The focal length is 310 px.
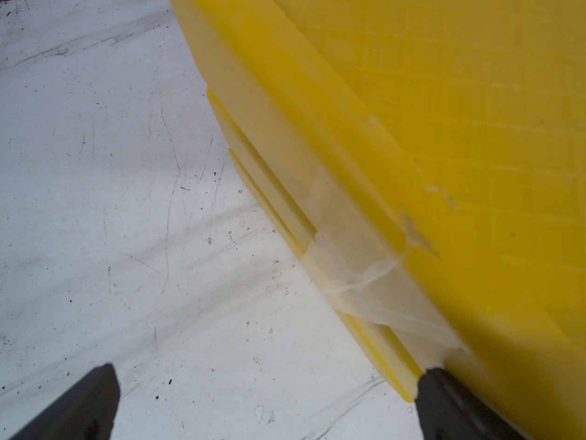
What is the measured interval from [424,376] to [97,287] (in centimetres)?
28.6

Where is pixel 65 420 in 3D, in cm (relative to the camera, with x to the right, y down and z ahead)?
(-5.2, 4.2, 6.9)

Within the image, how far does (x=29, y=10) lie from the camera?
333mm

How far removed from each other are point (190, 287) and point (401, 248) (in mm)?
248

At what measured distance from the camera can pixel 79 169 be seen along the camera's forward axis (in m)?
0.301

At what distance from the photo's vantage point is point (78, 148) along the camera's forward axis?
0.304 m

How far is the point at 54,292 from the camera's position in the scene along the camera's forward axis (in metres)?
0.278

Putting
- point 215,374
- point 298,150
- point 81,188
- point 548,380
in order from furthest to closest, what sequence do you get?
point 81,188 → point 215,374 → point 298,150 → point 548,380

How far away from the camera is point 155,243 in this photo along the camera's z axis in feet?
0.950

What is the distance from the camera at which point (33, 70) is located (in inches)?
12.57

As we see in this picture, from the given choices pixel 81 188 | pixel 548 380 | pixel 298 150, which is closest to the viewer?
pixel 548 380

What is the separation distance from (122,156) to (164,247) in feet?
0.328

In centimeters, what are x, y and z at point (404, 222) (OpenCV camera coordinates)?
(2.4, 0.0, 6.9)

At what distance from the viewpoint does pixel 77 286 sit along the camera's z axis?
280 mm

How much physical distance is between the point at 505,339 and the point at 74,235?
1.103 feet

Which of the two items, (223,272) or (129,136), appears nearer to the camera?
(223,272)

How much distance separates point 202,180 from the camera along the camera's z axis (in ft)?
0.992

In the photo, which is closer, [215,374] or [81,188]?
[215,374]

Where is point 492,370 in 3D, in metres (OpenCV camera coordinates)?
(0.041, 0.029, 0.070)

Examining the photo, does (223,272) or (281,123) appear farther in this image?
(223,272)

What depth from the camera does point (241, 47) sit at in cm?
7.8

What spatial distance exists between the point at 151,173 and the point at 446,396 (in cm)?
29.4

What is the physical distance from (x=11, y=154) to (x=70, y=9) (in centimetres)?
17.0
